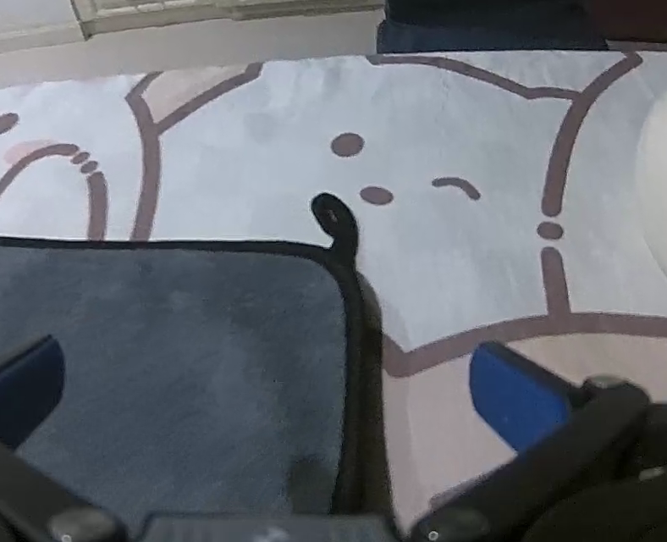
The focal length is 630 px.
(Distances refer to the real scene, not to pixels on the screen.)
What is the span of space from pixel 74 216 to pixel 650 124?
1.063 ft

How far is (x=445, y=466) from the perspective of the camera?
0.800 feet

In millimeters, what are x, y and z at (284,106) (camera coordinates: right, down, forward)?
(-31, -106, 395)

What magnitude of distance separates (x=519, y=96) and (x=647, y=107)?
8.9cm

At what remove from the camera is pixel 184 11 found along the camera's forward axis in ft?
6.243

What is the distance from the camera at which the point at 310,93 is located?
15.81 inches

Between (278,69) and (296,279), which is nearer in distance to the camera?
(296,279)

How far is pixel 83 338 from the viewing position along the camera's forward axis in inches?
11.15

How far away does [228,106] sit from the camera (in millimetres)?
401

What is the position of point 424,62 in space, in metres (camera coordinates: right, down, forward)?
(0.064, -0.141, 0.414)

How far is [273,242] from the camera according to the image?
313 millimetres

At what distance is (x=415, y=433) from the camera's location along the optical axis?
0.834ft

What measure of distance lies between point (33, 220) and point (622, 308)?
330mm

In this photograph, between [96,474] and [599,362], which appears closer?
[96,474]

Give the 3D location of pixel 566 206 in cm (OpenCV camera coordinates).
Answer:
(12.6, -3.2, 32.3)

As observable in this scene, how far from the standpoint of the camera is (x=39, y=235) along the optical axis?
34.2 cm

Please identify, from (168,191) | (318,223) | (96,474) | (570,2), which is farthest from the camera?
(570,2)

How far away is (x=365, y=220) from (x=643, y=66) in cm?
24.6

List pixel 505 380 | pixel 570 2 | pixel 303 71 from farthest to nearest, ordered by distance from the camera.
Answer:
1. pixel 570 2
2. pixel 303 71
3. pixel 505 380

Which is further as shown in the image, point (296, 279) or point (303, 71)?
point (303, 71)

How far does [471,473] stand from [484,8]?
0.956m

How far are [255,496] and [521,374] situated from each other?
139mm

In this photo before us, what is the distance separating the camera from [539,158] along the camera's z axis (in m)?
0.347
